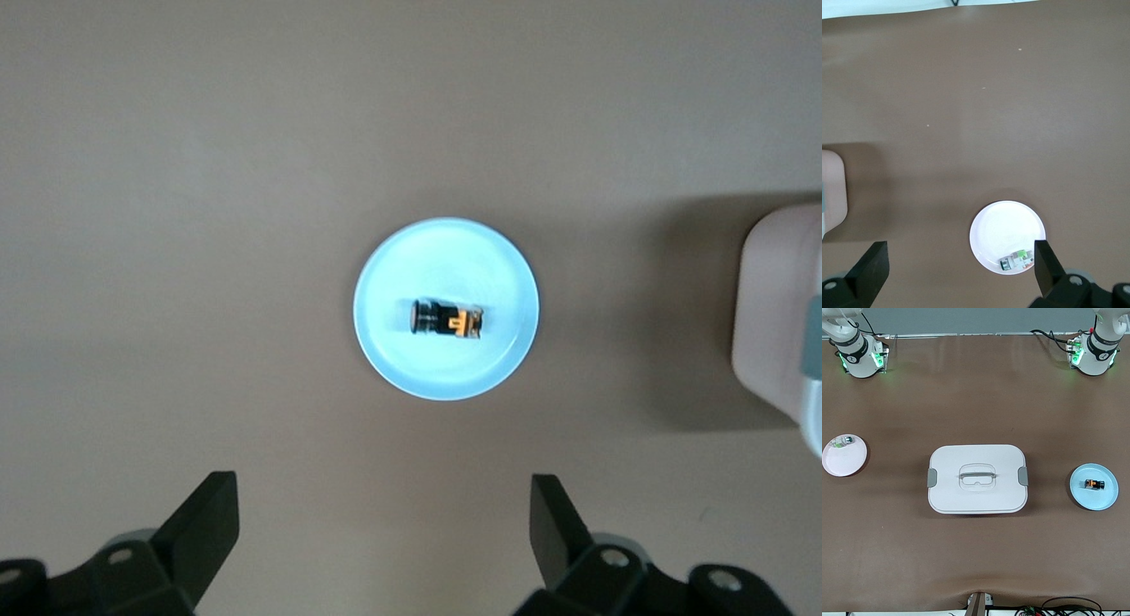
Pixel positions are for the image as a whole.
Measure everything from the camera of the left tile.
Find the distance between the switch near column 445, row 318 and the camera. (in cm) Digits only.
48.3

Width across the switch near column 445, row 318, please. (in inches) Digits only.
1.2

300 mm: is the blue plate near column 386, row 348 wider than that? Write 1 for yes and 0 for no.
0

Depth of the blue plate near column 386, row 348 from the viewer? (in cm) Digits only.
52.0

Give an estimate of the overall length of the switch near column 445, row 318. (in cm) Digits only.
6.9

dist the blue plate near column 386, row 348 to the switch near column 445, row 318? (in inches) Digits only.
3.1

